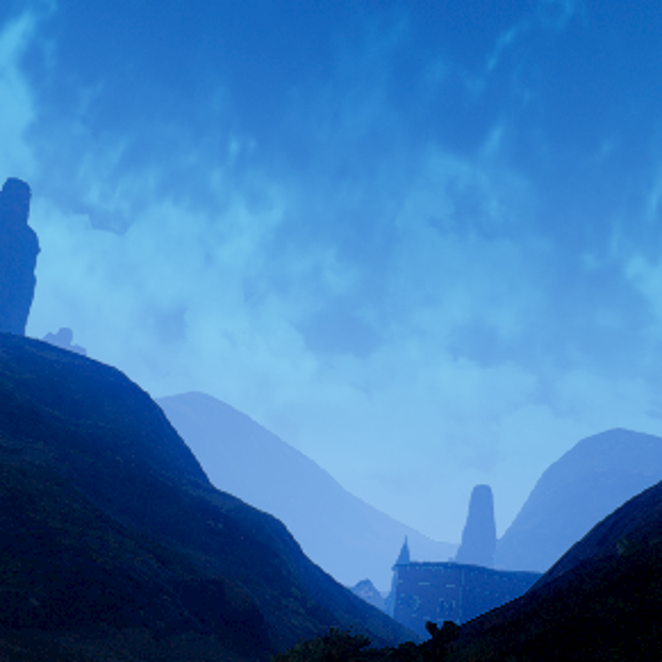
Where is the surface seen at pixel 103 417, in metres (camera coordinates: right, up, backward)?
(-21.70, -8.23, -66.55)

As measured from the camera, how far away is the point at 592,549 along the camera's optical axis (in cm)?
3077

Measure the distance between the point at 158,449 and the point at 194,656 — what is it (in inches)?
1579

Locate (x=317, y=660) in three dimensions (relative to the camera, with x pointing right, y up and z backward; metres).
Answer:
(-0.22, -3.69, -8.40)

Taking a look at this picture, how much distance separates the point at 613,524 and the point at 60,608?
72.9 ft

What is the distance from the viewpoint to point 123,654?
26.0 m

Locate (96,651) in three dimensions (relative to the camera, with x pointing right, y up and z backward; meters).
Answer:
(-8.21, -11.14, -24.65)

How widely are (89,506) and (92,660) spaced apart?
20971 mm

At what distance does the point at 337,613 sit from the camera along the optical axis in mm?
67001

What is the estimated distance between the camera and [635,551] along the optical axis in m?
11.7

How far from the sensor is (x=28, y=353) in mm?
73628

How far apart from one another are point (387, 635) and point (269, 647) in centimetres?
3224

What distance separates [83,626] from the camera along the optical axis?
2740 centimetres

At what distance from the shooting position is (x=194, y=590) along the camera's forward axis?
36893 millimetres

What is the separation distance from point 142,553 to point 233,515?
81.8 feet

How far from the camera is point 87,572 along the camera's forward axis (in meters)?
30.6

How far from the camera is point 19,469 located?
39.9m
